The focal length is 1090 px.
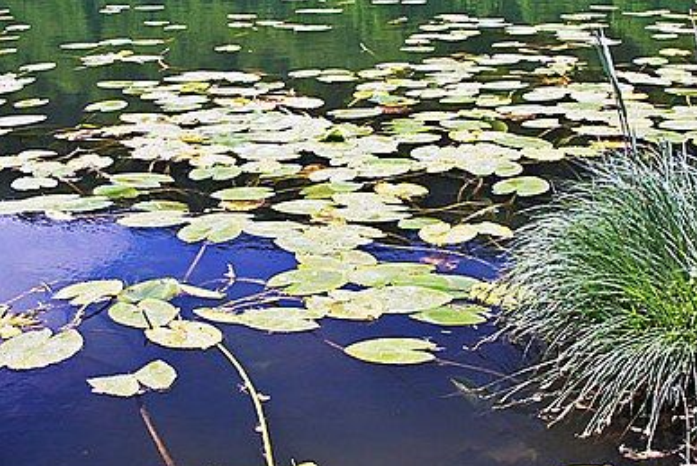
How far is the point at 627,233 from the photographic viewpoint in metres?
2.82

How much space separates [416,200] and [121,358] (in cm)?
152

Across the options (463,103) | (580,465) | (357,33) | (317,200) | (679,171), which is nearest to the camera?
(580,465)

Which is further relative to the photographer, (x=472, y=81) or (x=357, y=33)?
(x=357, y=33)

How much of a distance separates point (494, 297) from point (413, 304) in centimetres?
26

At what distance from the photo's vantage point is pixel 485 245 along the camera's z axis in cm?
373

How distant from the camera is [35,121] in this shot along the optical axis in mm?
5464

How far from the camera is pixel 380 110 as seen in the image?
5.55m

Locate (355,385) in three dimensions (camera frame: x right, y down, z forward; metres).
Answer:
(0.02, 0.40, 2.84)

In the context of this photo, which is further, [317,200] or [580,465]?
[317,200]

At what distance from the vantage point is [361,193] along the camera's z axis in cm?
415

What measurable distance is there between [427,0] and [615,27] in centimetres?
235

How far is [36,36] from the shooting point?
843 cm

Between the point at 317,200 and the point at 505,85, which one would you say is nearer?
the point at 317,200

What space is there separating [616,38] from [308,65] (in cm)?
243

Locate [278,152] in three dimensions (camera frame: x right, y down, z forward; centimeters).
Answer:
(-30, -35, 474)

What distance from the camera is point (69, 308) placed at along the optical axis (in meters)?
3.29

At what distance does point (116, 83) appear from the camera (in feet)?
21.1

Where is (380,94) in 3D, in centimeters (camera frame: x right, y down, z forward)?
(17, -75, 588)

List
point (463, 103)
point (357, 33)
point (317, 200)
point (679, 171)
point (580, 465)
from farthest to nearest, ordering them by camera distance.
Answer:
point (357, 33) → point (463, 103) → point (317, 200) → point (679, 171) → point (580, 465)

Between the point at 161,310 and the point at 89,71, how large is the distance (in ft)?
13.4

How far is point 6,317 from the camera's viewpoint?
10.6ft

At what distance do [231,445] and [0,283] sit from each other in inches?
51.6
